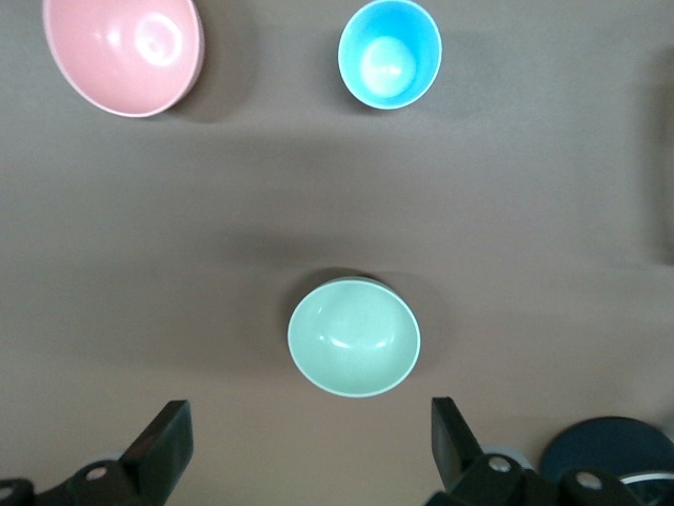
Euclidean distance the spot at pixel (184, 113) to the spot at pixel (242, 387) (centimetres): 32.9
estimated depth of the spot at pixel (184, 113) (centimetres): 41.2
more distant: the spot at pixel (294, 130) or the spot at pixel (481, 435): spot at pixel (481, 435)
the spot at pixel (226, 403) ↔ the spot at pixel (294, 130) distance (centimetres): 35.2
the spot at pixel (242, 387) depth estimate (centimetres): 51.4
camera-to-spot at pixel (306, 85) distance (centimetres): 39.2
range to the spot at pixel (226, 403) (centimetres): 52.4
